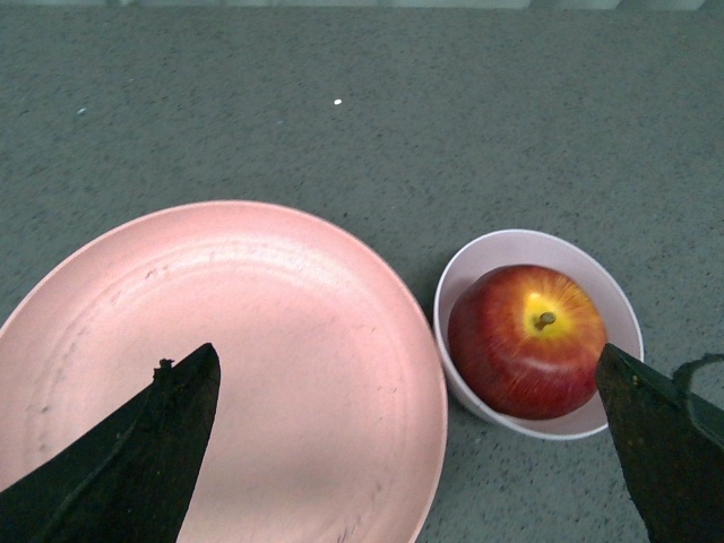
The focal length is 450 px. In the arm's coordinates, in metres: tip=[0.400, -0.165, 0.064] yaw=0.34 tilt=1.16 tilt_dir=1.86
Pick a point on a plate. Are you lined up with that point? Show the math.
Plate: pixel (325, 451)
Spot straight below the gripper: (339, 495)
Offset right in the image ≈ -0.008 m
Offset up in the image ≈ 0.020 m
Image right, in the arm's axes = (cos(yaw), sin(yaw)) = (cos(0.34), sin(0.34)) = (0.943, 0.333)
Image up, in the arm's axes = (-sin(yaw), cos(yaw)) = (-0.333, 0.943)
Move = offset right × image right + offset up × image up = -0.008 × (0.943, 0.333) + 0.020 × (-0.333, 0.943) = (-0.014, 0.016) m
Goal = tip + move = (0.400, -0.165) + (-0.014, 0.016) = (0.386, -0.149) m
Length of the move = √((-0.014)² + 0.016²) = 0.021 m
Lined up (within 0.02 m)? 0.021 ≥ 0.02, so no
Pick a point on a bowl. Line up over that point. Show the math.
Bowl: pixel (503, 248)
Spot straight below the gripper: (339, 495)
Offset right in the image ≈ 0.091 m
Offset up in the image ≈ 0.131 m
Image right, in the arm's axes = (cos(yaw), sin(yaw)) = (cos(0.34), sin(0.34)) = (0.943, 0.333)
Image up, in the arm's axes = (-sin(yaw), cos(yaw)) = (-0.333, 0.943)
Move = offset right × image right + offset up × image up = 0.091 × (0.943, 0.333) + 0.131 × (-0.333, 0.943) = (0.042, 0.154) m
Goal = tip + move = (0.400, -0.165) + (0.042, 0.154) = (0.442, -0.011) m
Length of the move = √(0.042² + 0.154²) = 0.160 m
Lined up already (within 0.02 m)? 0.160 ≥ 0.02, so no
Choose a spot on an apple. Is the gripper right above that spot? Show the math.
Apple: pixel (526, 330)
Spot straight below the gripper: (339, 495)
Offset right in the image ≈ 0.081 m
Offset up in the image ≈ 0.061 m
Image right, in the arm's axes = (cos(yaw), sin(yaw)) = (cos(0.34), sin(0.34)) = (0.943, 0.333)
Image up, in the arm's axes = (-sin(yaw), cos(yaw)) = (-0.333, 0.943)
Move = offset right × image right + offset up × image up = 0.081 × (0.943, 0.333) + 0.061 × (-0.333, 0.943) = (0.056, 0.084) m
Goal = tip + move = (0.400, -0.165) + (0.056, 0.084) = (0.456, -0.081) m
Length of the move = √(0.056² + 0.084²) = 0.101 m
Lined up (within 0.02 m)? 0.101 ≥ 0.02, so no
